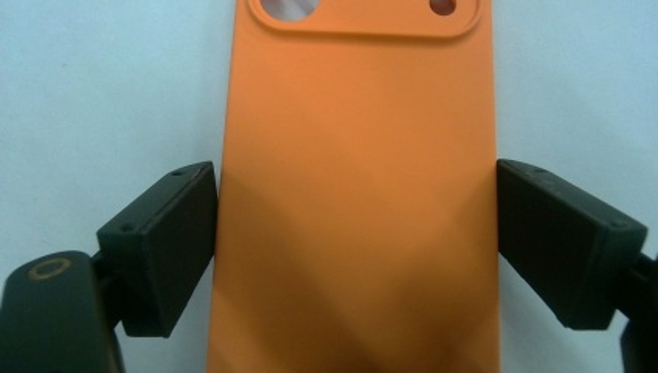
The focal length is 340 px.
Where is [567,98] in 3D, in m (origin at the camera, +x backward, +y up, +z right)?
(-0.104, 0.027, 0.074)

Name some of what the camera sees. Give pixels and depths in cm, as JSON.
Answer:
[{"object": "case", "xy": [357, 193], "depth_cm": 8.3}]

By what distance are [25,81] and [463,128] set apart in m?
0.13

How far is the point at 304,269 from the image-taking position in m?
0.08

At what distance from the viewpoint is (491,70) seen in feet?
0.29

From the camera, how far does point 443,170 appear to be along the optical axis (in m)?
0.08

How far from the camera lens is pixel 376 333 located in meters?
0.08

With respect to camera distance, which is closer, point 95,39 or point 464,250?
point 464,250

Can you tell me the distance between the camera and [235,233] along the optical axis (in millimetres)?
82

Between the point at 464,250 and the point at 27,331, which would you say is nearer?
the point at 27,331

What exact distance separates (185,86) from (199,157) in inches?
0.92

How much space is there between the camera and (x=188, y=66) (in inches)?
4.15

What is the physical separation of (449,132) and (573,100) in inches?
2.03

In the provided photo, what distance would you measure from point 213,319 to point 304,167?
0.138 feet

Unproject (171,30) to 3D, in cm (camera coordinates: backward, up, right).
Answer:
(-10.7, 5.0, -5.0)

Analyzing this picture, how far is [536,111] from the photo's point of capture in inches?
4.09

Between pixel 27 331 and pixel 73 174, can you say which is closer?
pixel 27 331

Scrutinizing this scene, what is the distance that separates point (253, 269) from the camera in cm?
8.1
